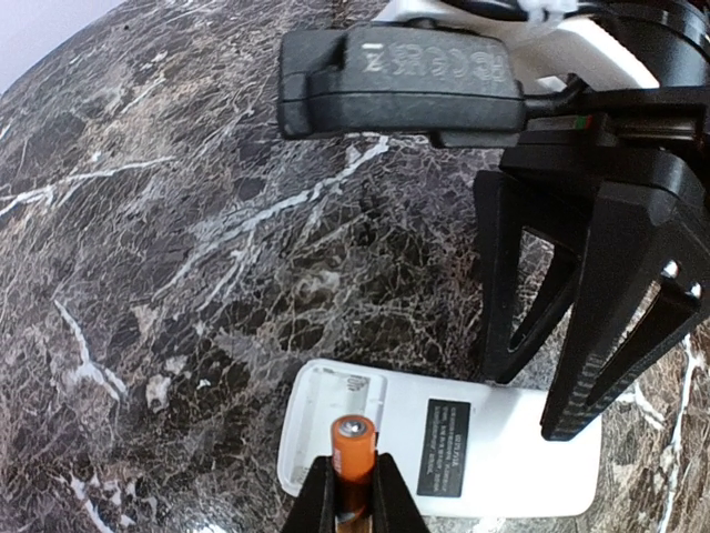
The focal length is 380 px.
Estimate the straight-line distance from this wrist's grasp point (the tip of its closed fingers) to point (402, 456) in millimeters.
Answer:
40

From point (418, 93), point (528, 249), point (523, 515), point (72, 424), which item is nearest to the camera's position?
point (418, 93)

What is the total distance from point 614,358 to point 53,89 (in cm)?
41.9

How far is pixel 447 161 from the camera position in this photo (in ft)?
0.672

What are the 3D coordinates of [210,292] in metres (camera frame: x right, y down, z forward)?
(-0.063, 0.012, 0.169)

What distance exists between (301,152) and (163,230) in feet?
0.282

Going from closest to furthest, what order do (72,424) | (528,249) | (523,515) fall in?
(523,515), (72,424), (528,249)

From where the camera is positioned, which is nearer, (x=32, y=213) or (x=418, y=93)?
(x=418, y=93)

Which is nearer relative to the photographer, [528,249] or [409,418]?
[409,418]

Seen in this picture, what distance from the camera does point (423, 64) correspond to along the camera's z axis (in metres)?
0.062

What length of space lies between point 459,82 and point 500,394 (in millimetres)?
116

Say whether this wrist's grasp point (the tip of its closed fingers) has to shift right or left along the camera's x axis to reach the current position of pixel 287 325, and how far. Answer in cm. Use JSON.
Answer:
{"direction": "left", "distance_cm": 2.8}

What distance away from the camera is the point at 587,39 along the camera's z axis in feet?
0.213

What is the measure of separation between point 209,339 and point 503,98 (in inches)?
5.76

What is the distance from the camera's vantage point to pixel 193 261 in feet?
0.576

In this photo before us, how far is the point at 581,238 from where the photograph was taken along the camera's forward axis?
13.2 cm

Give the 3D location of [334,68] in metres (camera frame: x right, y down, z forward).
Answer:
(-0.002, -0.035, 0.061)

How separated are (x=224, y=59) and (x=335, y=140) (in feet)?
0.406

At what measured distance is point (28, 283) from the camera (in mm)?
167

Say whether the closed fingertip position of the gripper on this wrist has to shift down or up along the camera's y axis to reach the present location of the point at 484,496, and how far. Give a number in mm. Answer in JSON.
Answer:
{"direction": "down", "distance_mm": 31}

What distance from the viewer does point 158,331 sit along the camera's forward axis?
160mm

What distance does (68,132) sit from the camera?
0.711 feet

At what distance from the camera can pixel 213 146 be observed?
8.14 inches

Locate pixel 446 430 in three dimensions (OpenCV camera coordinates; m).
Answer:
(0.037, 0.060, 0.129)

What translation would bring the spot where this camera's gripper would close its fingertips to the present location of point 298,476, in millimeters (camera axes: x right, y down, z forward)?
(-20, 22, 32)

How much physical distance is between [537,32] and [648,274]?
0.061 meters

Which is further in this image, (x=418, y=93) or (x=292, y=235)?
(x=292, y=235)
